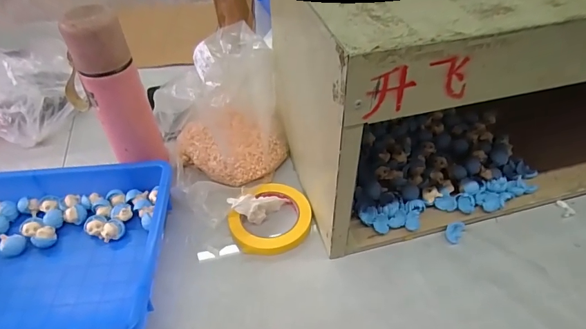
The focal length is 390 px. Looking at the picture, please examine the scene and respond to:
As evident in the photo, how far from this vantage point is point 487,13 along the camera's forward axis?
0.343 m

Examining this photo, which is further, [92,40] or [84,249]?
[84,249]

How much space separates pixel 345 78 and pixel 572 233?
41.0 cm

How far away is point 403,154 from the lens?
1.873 feet

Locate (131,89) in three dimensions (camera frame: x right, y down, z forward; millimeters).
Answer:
(-201, -93, 487)

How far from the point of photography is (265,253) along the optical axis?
494 millimetres

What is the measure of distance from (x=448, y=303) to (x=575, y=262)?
179 millimetres

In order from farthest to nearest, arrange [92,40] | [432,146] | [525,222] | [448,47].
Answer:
[432,146] > [525,222] > [92,40] > [448,47]

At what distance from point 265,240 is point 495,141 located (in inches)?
15.14

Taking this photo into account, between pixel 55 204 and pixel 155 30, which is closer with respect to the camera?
pixel 55 204

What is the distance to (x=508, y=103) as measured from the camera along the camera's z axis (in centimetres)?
63.0

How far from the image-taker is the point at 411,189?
0.532 metres

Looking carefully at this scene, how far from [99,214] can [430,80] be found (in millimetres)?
445

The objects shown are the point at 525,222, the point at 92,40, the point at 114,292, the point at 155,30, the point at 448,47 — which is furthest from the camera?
the point at 155,30

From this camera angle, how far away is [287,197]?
551 mm

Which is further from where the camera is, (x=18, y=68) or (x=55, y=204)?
(x=18, y=68)

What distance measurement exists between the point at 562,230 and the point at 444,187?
161 millimetres

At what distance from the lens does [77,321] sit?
434 mm

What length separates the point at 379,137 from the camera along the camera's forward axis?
61.3 cm

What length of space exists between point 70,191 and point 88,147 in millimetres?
204

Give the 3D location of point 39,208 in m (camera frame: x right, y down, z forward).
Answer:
(-0.347, 0.060, 0.535)

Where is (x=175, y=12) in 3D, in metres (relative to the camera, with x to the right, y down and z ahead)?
(-0.277, -0.358, 0.917)

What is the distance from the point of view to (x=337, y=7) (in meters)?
0.357
